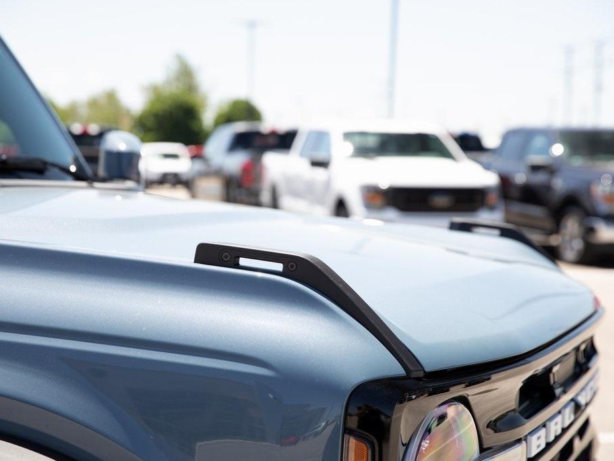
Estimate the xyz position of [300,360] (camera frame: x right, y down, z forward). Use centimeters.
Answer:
(-1, 21, 127)

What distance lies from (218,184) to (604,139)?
6.74 m

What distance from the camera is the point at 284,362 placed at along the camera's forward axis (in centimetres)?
127

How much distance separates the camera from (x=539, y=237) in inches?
475

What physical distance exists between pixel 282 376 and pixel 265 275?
0.19 meters

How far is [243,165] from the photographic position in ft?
43.0

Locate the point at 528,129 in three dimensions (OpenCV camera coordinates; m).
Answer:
(3.48, -1.58, 12.47)

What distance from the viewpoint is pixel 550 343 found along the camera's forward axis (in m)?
1.75

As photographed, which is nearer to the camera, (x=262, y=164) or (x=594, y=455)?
(x=594, y=455)

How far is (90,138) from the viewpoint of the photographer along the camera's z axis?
55.6 ft

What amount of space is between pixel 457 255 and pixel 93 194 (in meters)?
1.11

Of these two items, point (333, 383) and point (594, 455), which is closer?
point (333, 383)

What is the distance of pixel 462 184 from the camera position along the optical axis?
954cm

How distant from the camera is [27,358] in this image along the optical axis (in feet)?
4.33

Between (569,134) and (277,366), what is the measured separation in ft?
38.1

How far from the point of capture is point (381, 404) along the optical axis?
4.08 ft

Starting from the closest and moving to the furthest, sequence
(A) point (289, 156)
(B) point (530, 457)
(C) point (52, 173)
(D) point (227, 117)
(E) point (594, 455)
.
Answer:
(B) point (530, 457) < (E) point (594, 455) < (C) point (52, 173) < (A) point (289, 156) < (D) point (227, 117)

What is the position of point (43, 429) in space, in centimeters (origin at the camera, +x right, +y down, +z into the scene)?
(-43, 33, 129)

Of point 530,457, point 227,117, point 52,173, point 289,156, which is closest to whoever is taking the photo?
point 530,457

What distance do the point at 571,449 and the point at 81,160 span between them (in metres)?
1.95

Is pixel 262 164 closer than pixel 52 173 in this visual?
No

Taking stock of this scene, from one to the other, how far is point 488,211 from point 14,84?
24.5 feet

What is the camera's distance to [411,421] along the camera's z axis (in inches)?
50.3
